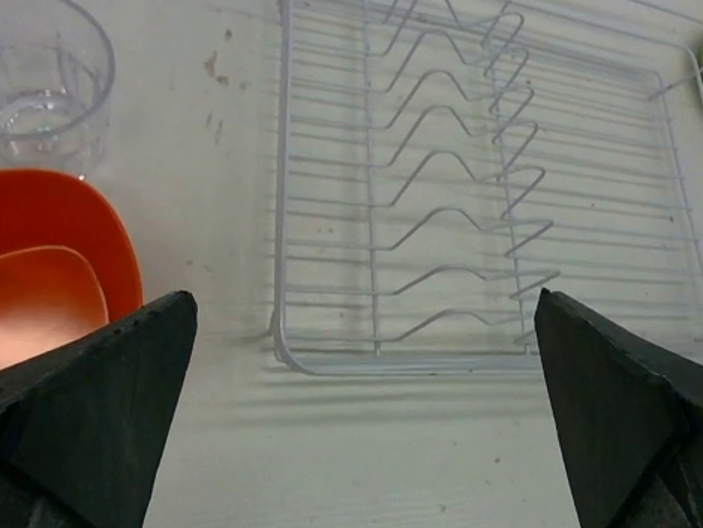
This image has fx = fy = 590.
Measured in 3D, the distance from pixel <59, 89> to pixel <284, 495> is 286 mm.
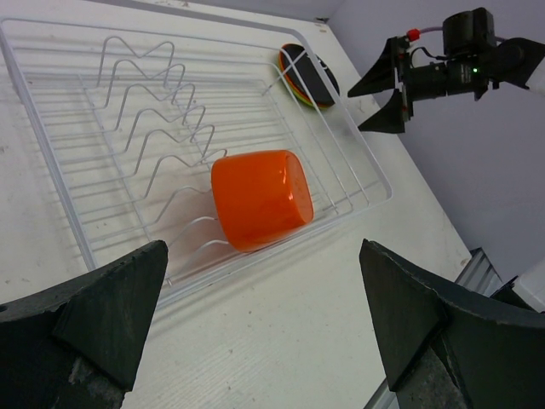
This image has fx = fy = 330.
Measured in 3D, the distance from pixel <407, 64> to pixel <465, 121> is 315 mm.
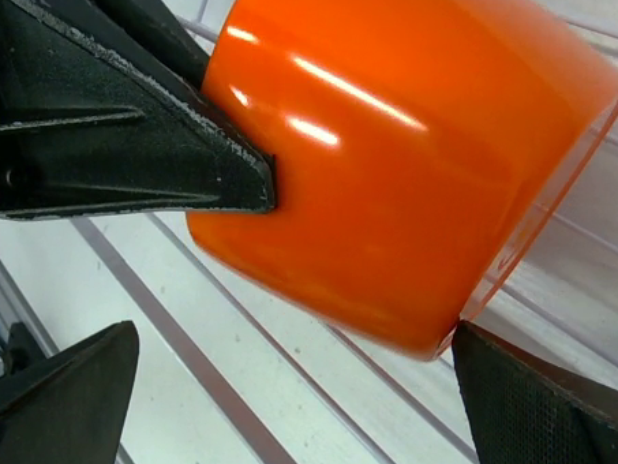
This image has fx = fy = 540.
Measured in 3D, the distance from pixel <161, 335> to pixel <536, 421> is 331 mm.
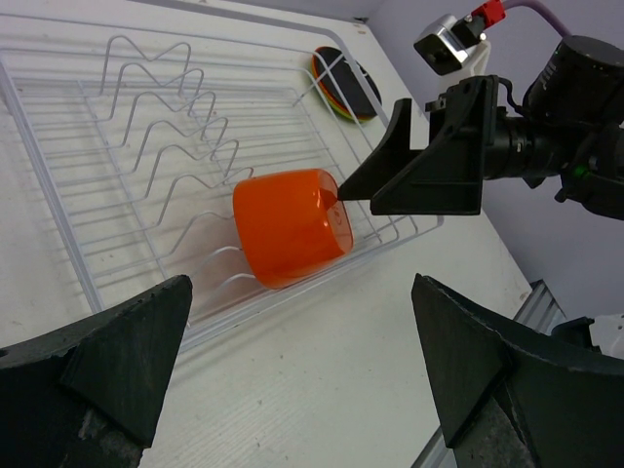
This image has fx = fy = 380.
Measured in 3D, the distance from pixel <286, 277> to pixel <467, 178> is 170 mm.
